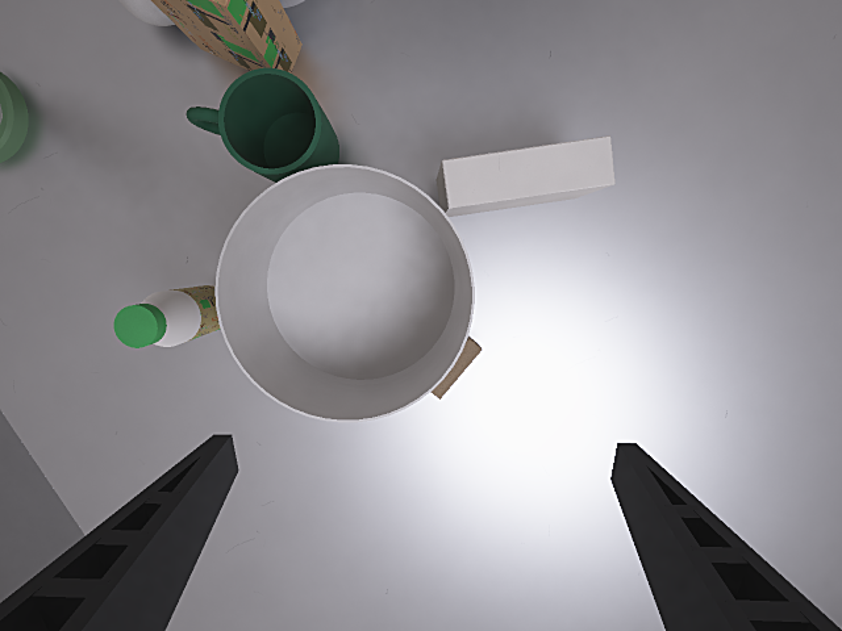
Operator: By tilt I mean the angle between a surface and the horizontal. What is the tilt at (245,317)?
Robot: 88 deg.
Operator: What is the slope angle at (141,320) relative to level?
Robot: 0 deg.
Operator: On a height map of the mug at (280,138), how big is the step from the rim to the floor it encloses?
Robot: 9.4 centimetres.
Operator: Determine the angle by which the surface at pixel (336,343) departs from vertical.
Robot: 90 deg.
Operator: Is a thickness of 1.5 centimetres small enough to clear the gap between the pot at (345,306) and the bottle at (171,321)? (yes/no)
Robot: Yes.
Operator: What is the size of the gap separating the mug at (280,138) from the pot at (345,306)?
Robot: 0.7 centimetres.
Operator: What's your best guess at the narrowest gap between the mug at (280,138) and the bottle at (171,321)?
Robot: 11.1 centimetres.
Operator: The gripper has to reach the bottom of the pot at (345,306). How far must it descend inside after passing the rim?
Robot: 10.9 centimetres.
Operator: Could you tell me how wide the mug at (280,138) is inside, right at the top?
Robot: 6.7 centimetres.
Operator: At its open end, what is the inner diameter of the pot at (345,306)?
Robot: 18.6 centimetres.
